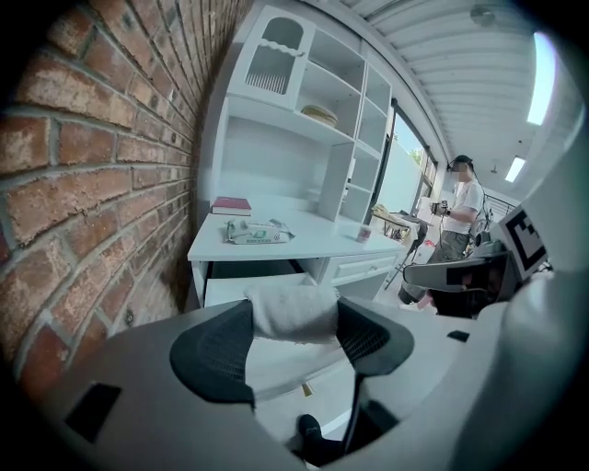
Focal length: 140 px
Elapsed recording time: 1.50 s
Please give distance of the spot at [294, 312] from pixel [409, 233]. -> Roughly 57.8 inches
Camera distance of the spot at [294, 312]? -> Roughly 3.1 inches
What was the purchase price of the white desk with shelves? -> The purchase price of the desk cannot be determined from the photo.
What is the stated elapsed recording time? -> The stated elapsed recording time is 1.50 s.
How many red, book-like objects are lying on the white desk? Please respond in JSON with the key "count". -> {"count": 1}
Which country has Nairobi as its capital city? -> Nairobi is the capital city of Kenya.
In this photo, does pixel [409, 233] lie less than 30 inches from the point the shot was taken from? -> No
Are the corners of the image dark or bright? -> The corners of the image are dark.
